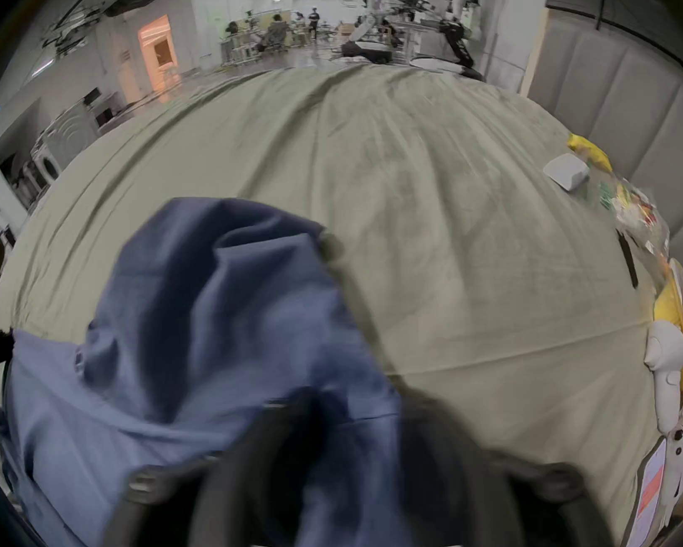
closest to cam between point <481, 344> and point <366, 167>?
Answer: point <481, 344>
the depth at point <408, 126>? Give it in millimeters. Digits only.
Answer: 236
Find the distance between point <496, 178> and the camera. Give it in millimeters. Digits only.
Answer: 187
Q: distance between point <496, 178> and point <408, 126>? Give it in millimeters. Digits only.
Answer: 117
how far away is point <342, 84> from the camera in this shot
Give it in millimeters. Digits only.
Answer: 339
